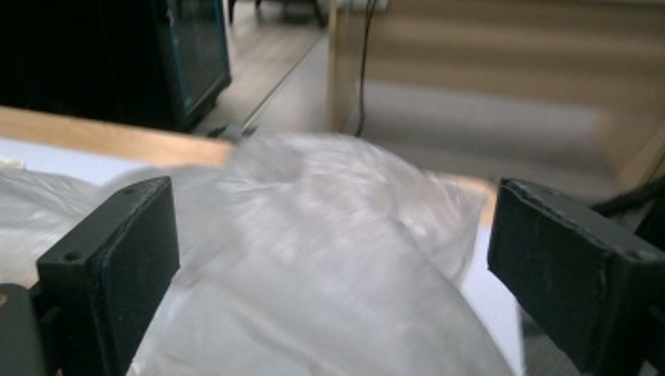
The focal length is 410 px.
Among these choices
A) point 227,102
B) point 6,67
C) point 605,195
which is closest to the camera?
point 6,67

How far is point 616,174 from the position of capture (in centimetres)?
170.9

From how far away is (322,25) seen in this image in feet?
10.926

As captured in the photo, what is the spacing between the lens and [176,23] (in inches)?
62.41

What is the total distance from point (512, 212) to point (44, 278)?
0.094 m

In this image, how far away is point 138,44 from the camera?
141.5 cm

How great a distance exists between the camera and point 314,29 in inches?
128.45

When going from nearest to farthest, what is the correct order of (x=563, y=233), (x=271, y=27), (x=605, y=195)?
(x=563, y=233)
(x=605, y=195)
(x=271, y=27)

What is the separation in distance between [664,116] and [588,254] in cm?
169.4

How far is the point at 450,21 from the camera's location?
135.7cm

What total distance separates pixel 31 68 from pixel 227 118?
87.7cm

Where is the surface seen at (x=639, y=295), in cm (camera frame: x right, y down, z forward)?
(5.1, 1.8, 7.0)

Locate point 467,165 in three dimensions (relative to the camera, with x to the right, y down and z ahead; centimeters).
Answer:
(55.8, -9.4, 173.3)

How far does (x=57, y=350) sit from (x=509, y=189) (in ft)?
0.315

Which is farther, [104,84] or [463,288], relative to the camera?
[104,84]

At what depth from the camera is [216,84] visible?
2.069 meters

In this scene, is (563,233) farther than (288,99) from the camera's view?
No

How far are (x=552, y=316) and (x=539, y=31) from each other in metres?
1.465

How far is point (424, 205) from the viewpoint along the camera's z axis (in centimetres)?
41.3

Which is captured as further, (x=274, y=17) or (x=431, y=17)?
(x=274, y=17)

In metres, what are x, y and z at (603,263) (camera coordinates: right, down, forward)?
(0.047, 0.013, 0.073)

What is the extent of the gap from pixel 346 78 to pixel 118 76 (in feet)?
2.744

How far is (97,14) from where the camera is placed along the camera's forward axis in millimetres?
1289
